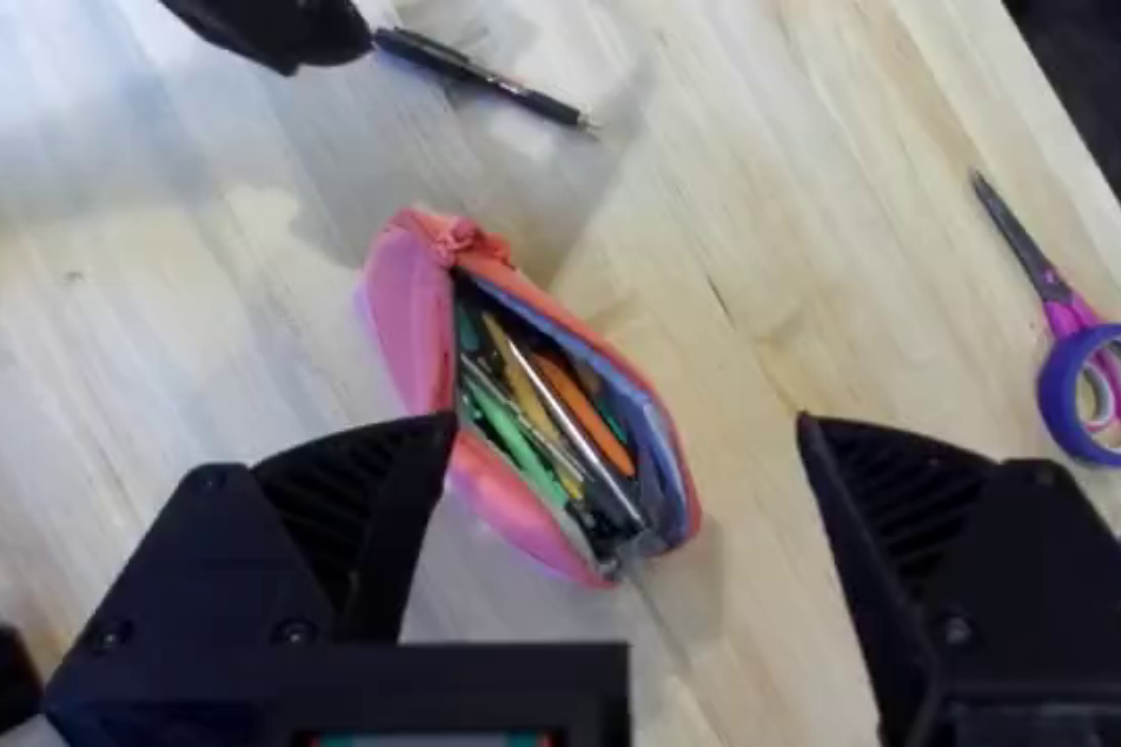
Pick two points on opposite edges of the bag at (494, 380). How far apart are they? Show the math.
True size ≈ 21.7 cm
Edges: (370, 256), (665, 551)
Size in the image = √((665 - 370)² + (551 - 256)²) = 417 px
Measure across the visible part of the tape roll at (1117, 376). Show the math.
True size ≈ 9.3 cm
Edges: (1117, 324), (1117, 465)
Size in the image = 465 - 324 = 141 px
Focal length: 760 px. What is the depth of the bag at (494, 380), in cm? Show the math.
Distance = focal length × true size / size in the image = 760 × 21.7 / 417 = 39.5 cm
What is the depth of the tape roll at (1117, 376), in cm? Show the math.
Distance = focal length × true size / size in the image = 760 × 9.3 / 141 = 50.1 cm
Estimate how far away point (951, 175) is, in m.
0.528
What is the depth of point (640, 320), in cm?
46.2
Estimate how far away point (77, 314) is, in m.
0.395
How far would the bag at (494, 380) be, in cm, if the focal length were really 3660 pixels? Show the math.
Distance = focal length × true size / size in the image = 3660 × 21.7 / 417 = 190.5 cm
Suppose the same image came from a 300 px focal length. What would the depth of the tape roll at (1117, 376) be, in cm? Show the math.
Distance = focal length × true size / size in the image = 300 × 9.3 / 141 = 19.8 cm
